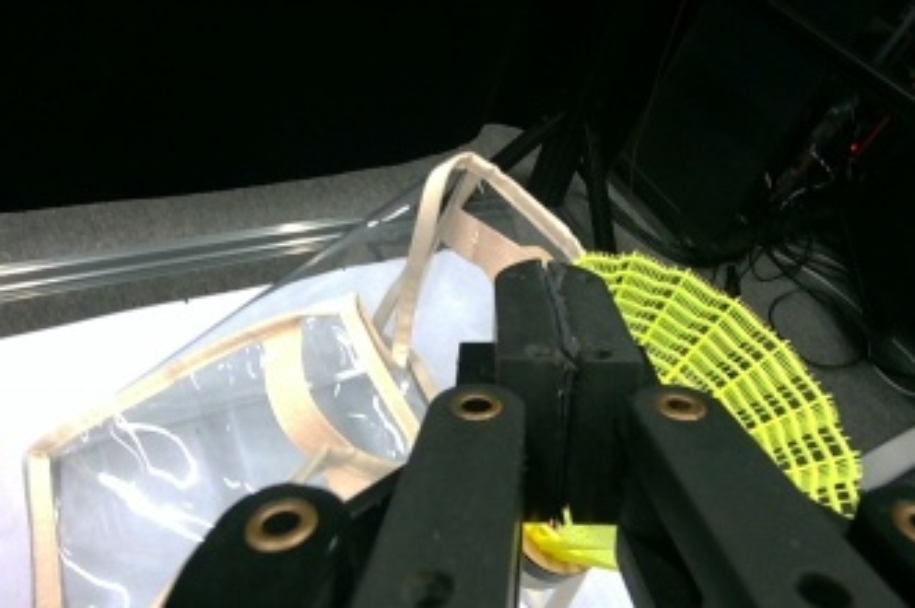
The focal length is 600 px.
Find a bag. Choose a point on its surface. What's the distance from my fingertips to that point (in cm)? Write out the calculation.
Where the fingertips would meet: at (541, 310), depth ≈ 11.2 cm
Bag: at (286, 402), depth ≈ 32.1 cm
Forward = object depth − fingertip depth = 32.1 − 11.2 = 20.9 cm
Right of the fingertips ≈ -12.0 cm
Down from the fingertips ≈ 6.1 cm
Distance = √(forward² + right² + down²) = √(20.9² + (-12.0)² + 6.1²) = 24.9 cm
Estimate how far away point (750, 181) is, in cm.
149.8
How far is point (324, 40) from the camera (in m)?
1.14
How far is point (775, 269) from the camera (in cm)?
171.8
